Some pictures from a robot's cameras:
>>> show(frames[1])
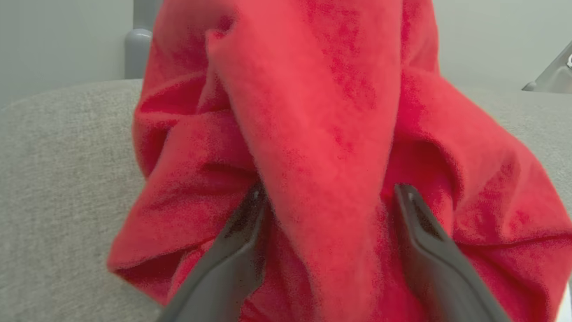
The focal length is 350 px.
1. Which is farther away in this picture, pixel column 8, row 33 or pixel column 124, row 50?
pixel column 124, row 50
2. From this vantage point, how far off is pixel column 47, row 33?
41.7 centimeters
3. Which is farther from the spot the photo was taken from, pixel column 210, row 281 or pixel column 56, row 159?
pixel column 56, row 159
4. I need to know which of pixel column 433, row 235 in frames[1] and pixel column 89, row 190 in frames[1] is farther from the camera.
pixel column 89, row 190 in frames[1]
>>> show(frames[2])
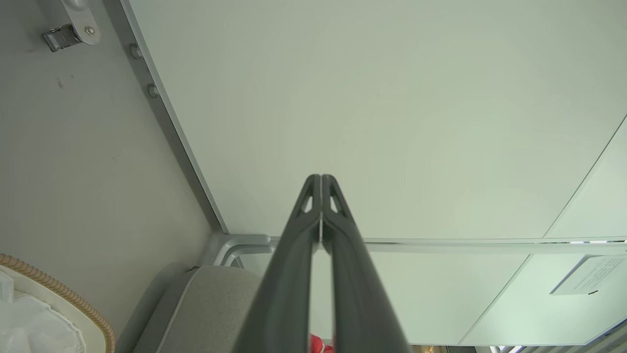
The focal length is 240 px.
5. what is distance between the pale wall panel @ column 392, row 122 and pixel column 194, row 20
49.7 centimeters
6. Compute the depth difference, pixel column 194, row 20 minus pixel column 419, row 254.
-39.4 centimeters
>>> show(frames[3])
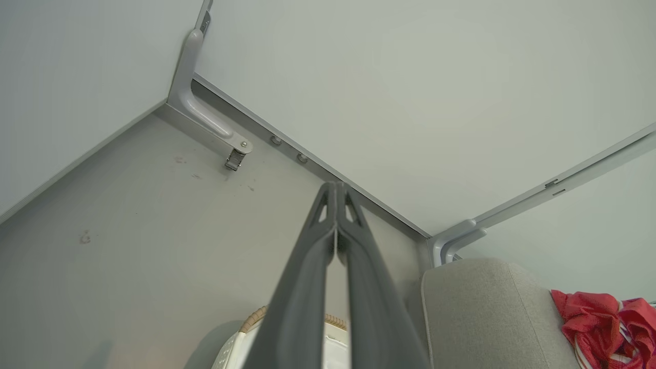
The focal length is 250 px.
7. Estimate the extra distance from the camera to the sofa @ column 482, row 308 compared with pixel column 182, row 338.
11.8 centimeters
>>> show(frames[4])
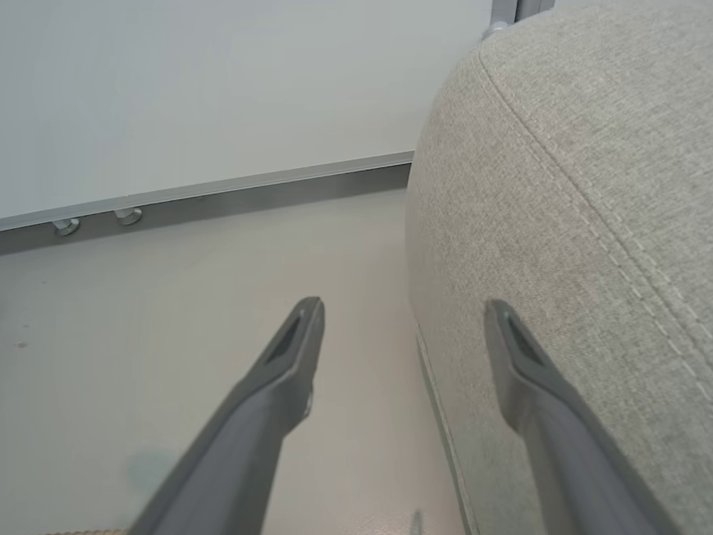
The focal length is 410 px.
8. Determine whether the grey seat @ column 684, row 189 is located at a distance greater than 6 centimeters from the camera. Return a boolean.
true
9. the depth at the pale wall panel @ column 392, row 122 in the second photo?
58.2 centimeters
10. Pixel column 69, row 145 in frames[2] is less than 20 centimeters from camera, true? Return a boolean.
false
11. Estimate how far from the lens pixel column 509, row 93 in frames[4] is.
19.1 centimeters
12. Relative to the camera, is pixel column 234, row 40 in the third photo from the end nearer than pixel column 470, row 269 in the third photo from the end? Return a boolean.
true
